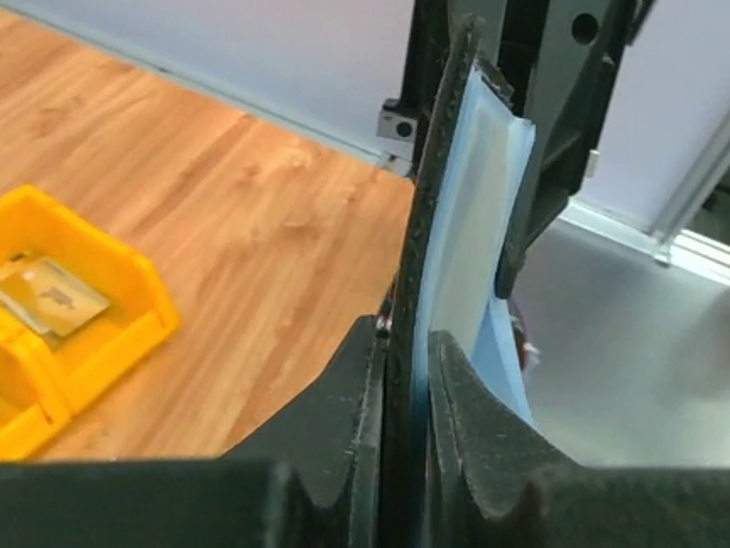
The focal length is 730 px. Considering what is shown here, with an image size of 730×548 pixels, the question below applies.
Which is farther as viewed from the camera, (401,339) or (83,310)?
(83,310)

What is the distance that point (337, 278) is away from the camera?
77.6 cm

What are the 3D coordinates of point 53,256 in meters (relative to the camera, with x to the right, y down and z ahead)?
(-0.285, -0.017, 0.687)

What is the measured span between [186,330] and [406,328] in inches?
23.20

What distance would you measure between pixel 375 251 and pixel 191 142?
256 millimetres

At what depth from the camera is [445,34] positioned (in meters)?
0.223

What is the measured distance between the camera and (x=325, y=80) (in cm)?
96.7

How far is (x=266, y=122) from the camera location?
930 mm

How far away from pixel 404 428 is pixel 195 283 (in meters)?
0.637

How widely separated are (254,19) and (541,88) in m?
0.815

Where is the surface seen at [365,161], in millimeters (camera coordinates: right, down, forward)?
(2, -149, 965)

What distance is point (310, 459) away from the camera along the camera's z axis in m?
0.080

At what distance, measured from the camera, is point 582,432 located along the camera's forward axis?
711 mm

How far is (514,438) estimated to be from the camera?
0.086 metres

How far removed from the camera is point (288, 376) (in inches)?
26.75

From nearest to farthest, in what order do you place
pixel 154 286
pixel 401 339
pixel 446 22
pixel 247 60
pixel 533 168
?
pixel 401 339 < pixel 533 168 < pixel 446 22 < pixel 154 286 < pixel 247 60

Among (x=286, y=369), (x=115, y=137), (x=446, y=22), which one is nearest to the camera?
(x=446, y=22)

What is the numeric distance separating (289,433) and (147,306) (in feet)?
1.937

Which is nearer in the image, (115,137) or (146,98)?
(115,137)

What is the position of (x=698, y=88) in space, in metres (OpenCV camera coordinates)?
(0.387, -0.214, 0.810)

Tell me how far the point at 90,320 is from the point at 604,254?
0.604 meters

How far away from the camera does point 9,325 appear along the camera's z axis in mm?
559

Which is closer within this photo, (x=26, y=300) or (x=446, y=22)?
(x=446, y=22)
